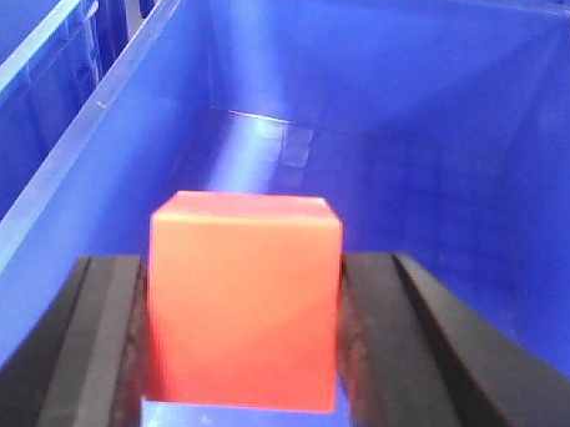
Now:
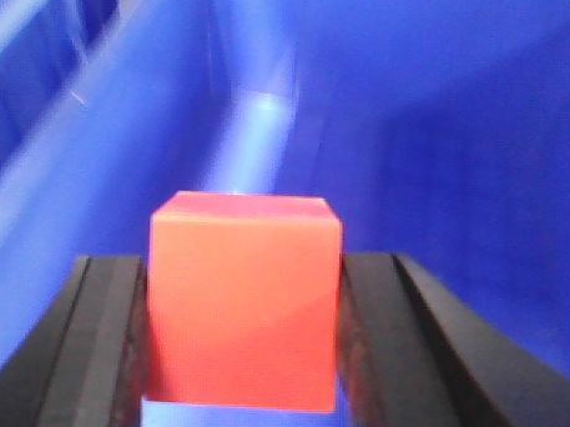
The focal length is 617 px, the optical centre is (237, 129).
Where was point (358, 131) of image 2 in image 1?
[344, 143]
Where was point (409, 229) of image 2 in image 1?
[388, 227]
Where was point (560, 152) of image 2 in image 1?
[522, 159]
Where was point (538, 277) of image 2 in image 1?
[501, 269]
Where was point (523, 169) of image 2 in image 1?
[492, 175]
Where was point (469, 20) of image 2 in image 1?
[438, 42]
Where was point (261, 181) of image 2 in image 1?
[256, 187]
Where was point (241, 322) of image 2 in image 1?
moved
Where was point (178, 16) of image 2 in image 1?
[182, 39]
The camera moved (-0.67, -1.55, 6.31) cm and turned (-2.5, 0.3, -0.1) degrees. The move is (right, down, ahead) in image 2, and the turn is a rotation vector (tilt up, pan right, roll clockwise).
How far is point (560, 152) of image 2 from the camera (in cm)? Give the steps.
Match in image 1: (522, 159)
Lens distortion: small
Corrected for the turn = (522, 159) rotated by (2.5, -0.3, 0.1) degrees = (518, 133)
Shift in x = 518 − 560 = -42 px
Pixels from centre = 518 − 237 = 281 px
Depth = (focal length × move right − pixels from centre × move ahead) ÷ shift = (617 × (-0.67) − 281 × 6.31) ÷ (-42) = (-413.39 − 1773.11) ÷ (-42) = -2186.5 ÷ (-42) = 52.1 cm
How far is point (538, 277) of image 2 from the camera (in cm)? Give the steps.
Match in image 1: (501, 269)
Lens distortion: small
Corrected for the turn = (501, 269) rotated by (2.5, -0.3, 0.1) degrees = (495, 241)
Shift in x = 495 − 538 = -43 px
Pixels from centre = 495 − 237 = 258 px
Depth = (focal length × move right − pixels from centre × move ahead) ÷ shift = (617 × (-0.67) − 258 × 6.31) ÷ (-43) = (-413.39 − 1627.98) ÷ (-43) = -2041.37 ÷ (-43) = 47.5 cm
